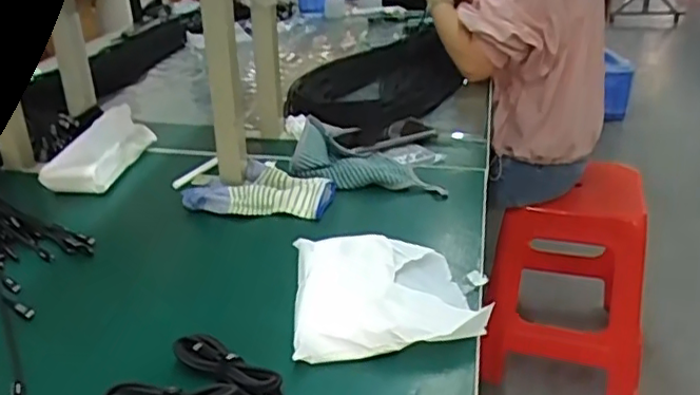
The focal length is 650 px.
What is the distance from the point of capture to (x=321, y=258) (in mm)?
654

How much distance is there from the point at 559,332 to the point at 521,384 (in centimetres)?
15.1

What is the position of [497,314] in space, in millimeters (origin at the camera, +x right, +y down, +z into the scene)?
(355, 281, 1569)

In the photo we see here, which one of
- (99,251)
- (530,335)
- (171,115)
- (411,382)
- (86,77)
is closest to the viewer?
(411,382)

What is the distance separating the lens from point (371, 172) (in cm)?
85.5

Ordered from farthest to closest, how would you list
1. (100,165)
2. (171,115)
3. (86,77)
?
(171,115), (86,77), (100,165)

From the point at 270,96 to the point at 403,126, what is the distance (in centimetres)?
21.2

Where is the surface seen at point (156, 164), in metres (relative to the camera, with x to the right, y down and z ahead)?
(-0.278, -0.048, 0.932)

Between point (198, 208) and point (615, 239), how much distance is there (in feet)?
3.272

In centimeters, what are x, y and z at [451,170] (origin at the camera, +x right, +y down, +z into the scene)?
(14.1, -3.7, 89.8)

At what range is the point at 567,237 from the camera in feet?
4.767

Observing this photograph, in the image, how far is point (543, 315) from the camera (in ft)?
6.684

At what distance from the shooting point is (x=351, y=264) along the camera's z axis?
63.6cm

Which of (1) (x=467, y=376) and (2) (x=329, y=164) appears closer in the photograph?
(1) (x=467, y=376)

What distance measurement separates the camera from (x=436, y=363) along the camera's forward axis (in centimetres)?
55.4

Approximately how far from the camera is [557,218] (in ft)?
4.718

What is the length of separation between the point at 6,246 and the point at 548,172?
3.409 ft

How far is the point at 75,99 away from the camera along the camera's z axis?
105.1 centimetres

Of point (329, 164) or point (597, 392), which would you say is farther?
point (597, 392)

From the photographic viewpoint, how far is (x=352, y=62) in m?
1.139

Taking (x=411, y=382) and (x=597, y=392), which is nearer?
(x=411, y=382)

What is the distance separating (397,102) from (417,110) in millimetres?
47

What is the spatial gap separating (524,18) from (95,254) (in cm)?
69.5
